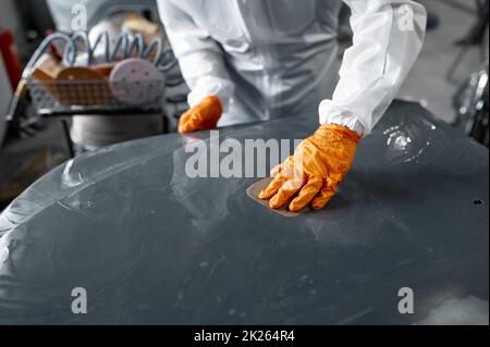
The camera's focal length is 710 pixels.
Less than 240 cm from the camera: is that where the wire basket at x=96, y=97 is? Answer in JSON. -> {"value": true}
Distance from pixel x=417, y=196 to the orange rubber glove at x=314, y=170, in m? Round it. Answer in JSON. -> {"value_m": 0.20}
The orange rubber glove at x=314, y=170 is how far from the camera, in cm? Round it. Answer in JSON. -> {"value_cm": 136}
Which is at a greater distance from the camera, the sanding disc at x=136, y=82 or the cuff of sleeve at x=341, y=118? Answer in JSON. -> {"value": "sanding disc"}
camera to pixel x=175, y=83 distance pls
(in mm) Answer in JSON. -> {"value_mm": 1961}
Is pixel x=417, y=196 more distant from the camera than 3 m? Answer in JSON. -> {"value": false}
